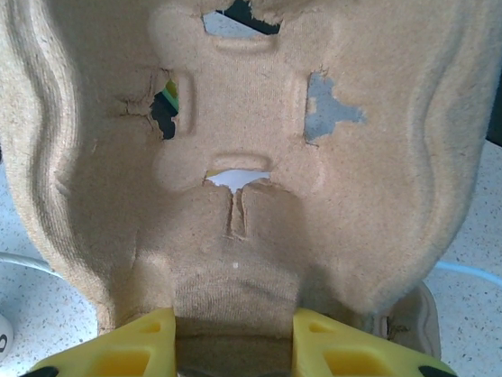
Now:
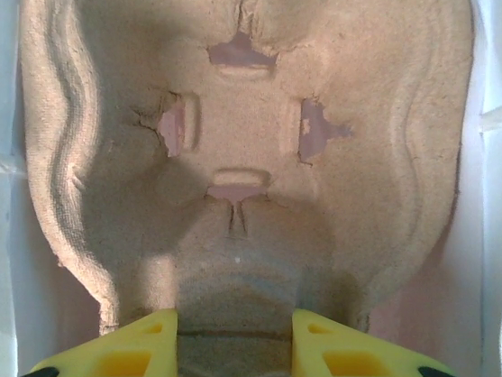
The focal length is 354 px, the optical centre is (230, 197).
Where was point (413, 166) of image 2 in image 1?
moved
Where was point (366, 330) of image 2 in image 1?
moved
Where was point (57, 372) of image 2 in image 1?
on the gripper
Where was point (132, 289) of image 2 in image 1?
moved
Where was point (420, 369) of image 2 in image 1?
on the gripper
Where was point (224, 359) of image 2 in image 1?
moved
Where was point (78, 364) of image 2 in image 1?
on the gripper
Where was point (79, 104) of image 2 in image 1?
moved
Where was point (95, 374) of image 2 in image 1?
on the gripper
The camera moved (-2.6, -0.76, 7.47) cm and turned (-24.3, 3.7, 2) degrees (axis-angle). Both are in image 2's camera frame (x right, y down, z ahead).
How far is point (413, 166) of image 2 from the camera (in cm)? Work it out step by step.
Match in image 1: it moved, so can't triangulate
Depth ≈ 8.9 cm
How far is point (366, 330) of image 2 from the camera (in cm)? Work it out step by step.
Match in image 1: it moved, so can't triangulate
Depth ≈ 9.5 cm
